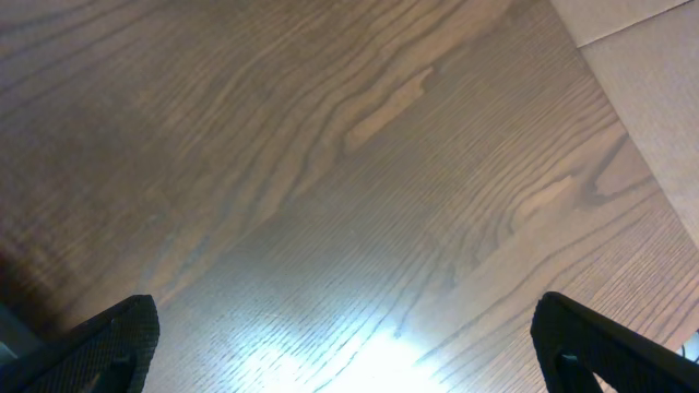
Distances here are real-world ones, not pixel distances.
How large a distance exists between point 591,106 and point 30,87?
1.795 feet

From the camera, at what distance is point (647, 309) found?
42.5 cm

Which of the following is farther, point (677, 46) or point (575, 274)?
point (575, 274)

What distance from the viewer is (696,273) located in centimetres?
43.7

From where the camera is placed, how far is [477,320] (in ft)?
1.255

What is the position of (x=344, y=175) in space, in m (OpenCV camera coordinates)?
(-0.002, -0.019, 0.345)

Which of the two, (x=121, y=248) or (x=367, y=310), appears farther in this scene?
(x=367, y=310)

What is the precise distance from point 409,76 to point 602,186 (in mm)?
260

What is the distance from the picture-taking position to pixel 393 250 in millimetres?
359

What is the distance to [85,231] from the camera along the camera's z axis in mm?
304

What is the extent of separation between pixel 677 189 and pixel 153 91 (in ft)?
1.858

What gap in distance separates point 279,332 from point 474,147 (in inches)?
10.68

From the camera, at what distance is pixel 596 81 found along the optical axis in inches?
15.51

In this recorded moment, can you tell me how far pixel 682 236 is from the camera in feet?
1.410

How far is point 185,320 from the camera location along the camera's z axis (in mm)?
324

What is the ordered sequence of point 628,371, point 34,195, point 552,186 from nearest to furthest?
point 628,371
point 34,195
point 552,186

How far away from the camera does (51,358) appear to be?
60 mm

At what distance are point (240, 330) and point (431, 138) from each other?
265 millimetres

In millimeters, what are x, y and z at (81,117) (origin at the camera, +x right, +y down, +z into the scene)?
(-225, -66, 298)

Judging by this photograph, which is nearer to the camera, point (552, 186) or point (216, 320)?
point (216, 320)

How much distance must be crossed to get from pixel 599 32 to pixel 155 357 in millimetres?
537

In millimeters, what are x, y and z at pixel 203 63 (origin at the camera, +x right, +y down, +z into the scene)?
(-127, -117, 314)

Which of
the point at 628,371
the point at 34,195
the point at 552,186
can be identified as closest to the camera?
the point at 628,371
